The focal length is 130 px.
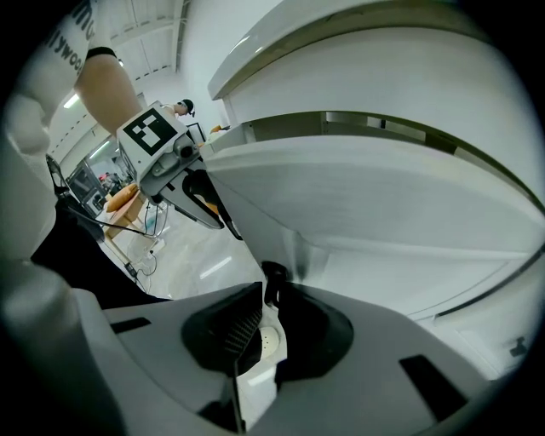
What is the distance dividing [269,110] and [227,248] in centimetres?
84.0

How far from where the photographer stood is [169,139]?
4.78 inches

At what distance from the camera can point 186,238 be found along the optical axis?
3.355 feet

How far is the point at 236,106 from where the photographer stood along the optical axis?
0.263 m

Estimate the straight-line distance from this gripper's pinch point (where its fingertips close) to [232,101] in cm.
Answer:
41.2

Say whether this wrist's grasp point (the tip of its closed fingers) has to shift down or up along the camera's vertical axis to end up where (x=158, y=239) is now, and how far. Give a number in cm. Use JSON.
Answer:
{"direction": "down", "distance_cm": 14.8}

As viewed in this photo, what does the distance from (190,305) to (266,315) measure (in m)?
0.626

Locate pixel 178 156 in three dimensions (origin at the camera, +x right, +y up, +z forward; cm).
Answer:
(-12.3, 8.5, 14.1)

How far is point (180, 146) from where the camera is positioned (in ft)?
0.434

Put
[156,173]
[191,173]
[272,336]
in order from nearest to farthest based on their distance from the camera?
[156,173], [191,173], [272,336]

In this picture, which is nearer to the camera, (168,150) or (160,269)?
(168,150)

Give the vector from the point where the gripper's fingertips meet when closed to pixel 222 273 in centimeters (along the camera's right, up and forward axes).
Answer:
(-28.6, -28.1, 62.7)

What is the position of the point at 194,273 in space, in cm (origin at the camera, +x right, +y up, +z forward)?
(-51.1, -36.6, 76.0)

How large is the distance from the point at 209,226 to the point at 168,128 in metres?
0.145

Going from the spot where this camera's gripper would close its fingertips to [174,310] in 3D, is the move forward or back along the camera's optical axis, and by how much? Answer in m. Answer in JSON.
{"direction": "back", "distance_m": 0.055}

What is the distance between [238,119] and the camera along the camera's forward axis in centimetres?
29.7

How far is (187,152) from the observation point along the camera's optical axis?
147mm

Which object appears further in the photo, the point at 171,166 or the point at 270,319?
the point at 270,319

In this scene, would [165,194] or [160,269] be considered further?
[160,269]

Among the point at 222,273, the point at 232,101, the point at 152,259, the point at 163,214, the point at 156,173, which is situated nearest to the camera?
the point at 156,173

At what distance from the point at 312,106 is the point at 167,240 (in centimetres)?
145.6

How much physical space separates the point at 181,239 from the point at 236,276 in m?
0.696

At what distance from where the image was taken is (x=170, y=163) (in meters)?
0.137

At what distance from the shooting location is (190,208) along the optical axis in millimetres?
163

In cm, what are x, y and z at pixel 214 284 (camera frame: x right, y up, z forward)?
(-33.6, -39.2, 68.9)

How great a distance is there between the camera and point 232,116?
30.6 centimetres

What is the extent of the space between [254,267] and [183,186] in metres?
0.662
